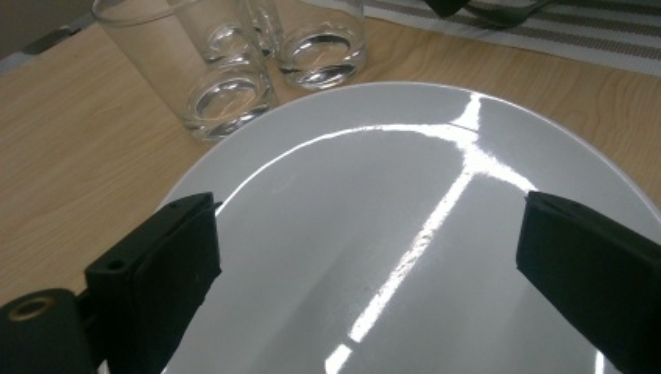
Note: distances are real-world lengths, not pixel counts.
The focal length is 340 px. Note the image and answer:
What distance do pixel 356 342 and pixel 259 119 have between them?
120 millimetres

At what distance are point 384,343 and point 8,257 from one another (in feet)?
0.705

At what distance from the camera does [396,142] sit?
17.5 centimetres

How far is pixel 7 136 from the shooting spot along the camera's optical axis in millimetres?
270

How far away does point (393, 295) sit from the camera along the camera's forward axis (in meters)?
0.136

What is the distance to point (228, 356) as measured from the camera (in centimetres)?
13.3

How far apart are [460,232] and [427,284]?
2.7 centimetres

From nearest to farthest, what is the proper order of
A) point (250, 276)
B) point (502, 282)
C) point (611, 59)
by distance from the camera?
point (502, 282) → point (250, 276) → point (611, 59)

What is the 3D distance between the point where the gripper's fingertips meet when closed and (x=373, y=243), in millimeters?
42

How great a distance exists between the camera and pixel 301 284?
146mm

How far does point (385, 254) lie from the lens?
146 mm

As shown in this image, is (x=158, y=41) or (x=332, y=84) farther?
(x=332, y=84)

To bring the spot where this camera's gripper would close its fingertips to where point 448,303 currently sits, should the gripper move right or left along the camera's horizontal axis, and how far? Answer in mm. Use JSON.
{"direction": "right", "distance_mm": 35}

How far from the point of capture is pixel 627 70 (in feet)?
0.613

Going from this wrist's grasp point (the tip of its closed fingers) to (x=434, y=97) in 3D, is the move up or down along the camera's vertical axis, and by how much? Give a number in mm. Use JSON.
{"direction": "up", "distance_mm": 53}

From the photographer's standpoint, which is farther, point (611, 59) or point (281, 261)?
point (611, 59)

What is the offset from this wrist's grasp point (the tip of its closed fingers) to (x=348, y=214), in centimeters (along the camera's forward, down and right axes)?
(4.7, 0.5, -0.2)

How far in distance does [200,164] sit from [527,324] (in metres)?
0.157

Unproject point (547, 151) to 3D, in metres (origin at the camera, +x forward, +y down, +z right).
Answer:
(0.144, -0.015, 0.093)

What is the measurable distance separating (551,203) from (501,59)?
163mm

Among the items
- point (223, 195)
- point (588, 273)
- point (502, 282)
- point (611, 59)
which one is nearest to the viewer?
point (588, 273)

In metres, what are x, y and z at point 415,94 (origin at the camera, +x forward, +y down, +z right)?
(0.175, -0.048, 0.043)

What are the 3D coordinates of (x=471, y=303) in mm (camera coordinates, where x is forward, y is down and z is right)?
(128, 44, 53)

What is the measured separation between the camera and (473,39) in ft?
0.752

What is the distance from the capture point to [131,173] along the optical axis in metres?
0.215

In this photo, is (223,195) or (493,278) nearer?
(493,278)

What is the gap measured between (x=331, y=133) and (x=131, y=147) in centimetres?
14.5
